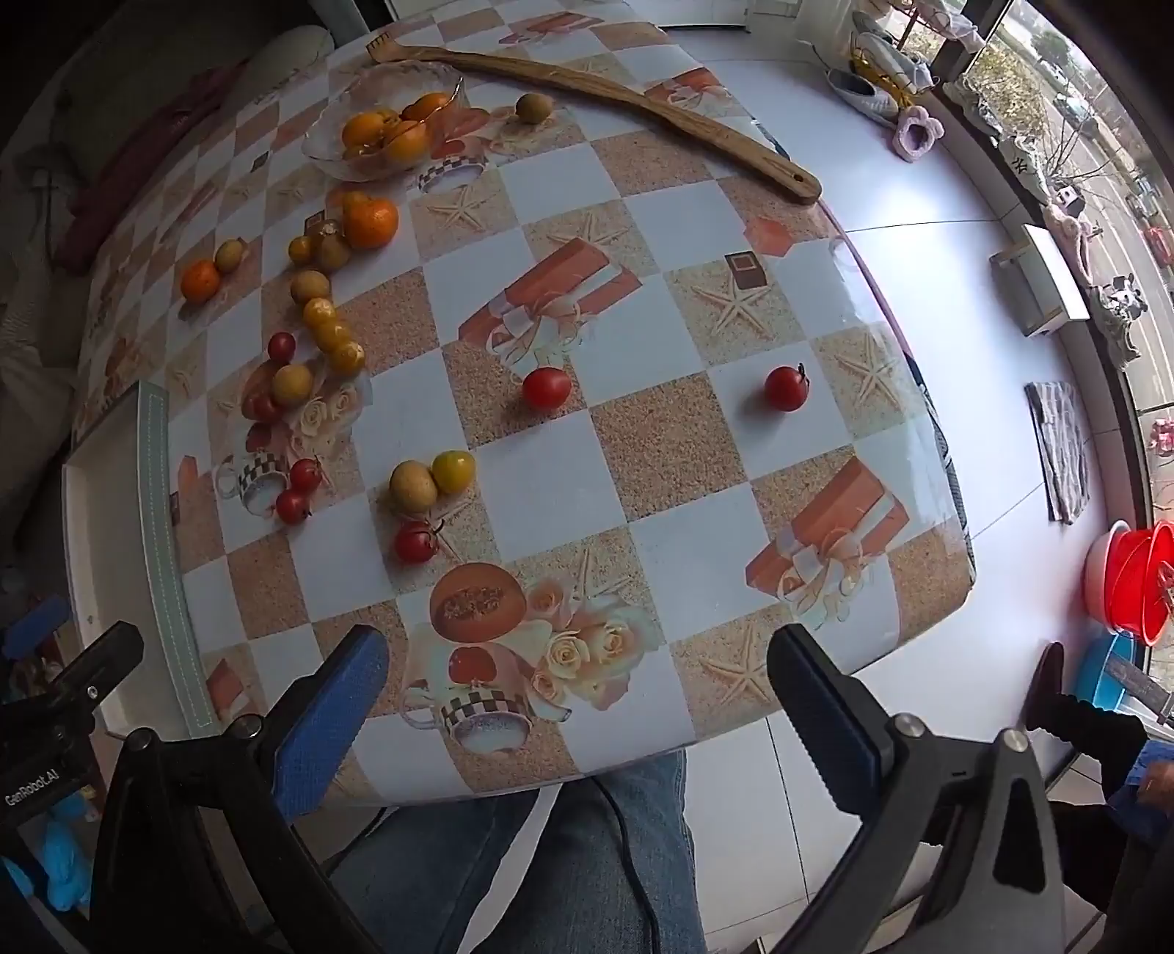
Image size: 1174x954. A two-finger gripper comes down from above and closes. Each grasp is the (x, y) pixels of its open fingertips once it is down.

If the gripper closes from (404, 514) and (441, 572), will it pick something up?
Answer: No

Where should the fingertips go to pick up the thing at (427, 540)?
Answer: [[391, 547], [454, 539]]

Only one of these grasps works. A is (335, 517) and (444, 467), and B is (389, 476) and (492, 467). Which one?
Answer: B

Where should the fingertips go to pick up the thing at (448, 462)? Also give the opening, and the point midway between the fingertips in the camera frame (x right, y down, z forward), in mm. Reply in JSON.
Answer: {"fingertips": [[368, 481], [519, 479]], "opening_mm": 88, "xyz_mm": [-72, -11, 230]}

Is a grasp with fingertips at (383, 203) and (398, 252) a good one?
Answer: Yes

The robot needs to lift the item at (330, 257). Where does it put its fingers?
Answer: [[365, 272], [399, 194]]

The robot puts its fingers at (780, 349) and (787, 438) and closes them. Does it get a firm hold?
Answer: Yes

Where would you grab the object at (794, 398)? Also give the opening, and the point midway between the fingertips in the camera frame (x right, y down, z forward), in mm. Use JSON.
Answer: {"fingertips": [[756, 359], [807, 426]], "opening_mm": 45, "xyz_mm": [110, -58, 218]}

